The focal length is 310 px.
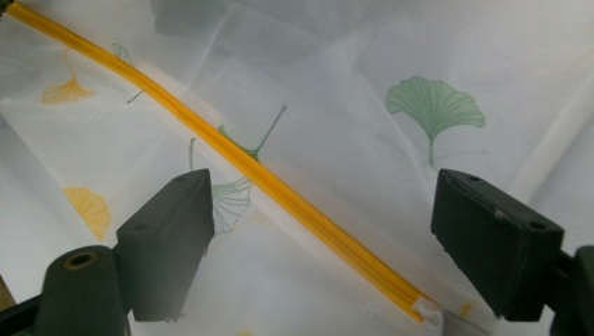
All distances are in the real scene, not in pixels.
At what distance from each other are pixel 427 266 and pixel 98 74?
0.261 meters

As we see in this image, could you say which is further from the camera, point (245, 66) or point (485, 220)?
point (245, 66)

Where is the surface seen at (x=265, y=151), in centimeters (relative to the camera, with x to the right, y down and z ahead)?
(-1.8, -0.9, 18.0)

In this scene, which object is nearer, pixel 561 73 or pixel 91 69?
pixel 561 73

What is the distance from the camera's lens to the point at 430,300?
0.132 metres

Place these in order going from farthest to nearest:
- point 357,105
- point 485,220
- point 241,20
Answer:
point 241,20
point 357,105
point 485,220

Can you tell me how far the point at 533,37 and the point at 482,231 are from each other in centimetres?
15.3

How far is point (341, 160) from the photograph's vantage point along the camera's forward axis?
16.7 centimetres

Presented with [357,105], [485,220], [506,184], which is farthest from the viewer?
[357,105]

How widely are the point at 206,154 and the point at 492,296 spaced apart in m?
0.158

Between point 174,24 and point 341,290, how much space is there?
8.38 inches

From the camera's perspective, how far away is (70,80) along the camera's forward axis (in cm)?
23.9

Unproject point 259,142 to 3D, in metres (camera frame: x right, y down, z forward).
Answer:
(-0.022, -0.015, 0.183)

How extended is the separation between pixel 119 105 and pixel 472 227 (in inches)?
9.17

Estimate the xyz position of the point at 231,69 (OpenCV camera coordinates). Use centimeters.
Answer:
(-4.5, -6.9, 21.2)

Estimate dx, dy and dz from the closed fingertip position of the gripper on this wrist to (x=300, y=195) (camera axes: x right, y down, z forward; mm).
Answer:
(-7, 8, 51)

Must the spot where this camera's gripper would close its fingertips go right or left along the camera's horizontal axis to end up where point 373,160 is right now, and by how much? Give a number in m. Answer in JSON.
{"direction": "right", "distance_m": 0.032}

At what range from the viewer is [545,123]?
0.150 meters

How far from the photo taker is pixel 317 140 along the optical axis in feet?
0.575

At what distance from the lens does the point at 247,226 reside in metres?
0.164

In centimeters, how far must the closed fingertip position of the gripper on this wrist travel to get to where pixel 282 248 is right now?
5.7

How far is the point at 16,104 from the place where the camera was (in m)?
0.247

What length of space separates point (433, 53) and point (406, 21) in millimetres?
29

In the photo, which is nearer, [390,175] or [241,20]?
[390,175]

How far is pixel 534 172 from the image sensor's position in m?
0.142

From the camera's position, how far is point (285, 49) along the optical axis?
207 millimetres

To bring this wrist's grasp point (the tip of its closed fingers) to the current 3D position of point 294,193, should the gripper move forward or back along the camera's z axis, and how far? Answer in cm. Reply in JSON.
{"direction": "forward", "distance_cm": 5.3}
